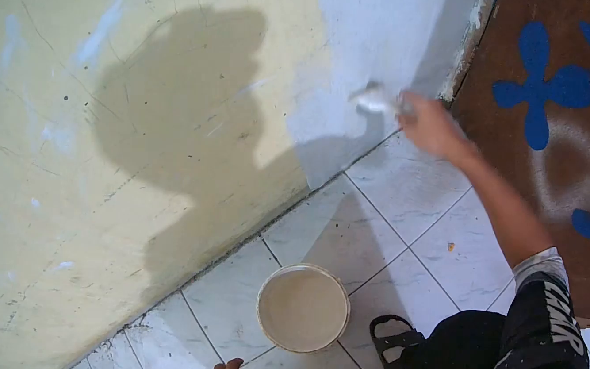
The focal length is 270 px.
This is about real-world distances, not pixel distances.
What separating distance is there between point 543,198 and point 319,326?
2.175 ft

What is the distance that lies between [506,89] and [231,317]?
0.95 m

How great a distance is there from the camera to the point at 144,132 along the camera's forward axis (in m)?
0.29

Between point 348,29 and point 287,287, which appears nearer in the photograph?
point 348,29

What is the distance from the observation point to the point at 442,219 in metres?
0.68

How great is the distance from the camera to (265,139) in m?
0.46

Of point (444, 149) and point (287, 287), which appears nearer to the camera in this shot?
point (444, 149)

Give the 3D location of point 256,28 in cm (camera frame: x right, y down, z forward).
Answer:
(-4.8, -18.1, 27.8)

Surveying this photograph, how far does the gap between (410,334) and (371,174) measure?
460 millimetres

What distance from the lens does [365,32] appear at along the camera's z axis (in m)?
0.38

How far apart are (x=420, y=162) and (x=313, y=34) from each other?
590mm

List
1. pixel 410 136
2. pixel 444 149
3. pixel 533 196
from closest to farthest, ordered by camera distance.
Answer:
1. pixel 444 149
2. pixel 410 136
3. pixel 533 196

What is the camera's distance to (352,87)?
0.48 m

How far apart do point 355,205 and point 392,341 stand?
0.38 metres

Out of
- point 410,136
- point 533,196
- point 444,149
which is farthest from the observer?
point 533,196

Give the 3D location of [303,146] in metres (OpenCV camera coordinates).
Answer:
(0.016, -0.077, 0.546)

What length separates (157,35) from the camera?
0.21 meters

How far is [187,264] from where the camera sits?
2.091 ft

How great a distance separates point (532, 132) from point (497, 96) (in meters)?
0.14

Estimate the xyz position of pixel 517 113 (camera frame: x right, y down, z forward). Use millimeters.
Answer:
(551, -184, 495)

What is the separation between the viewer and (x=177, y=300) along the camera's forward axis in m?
0.72

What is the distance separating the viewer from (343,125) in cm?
58.2

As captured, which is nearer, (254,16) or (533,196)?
(254,16)
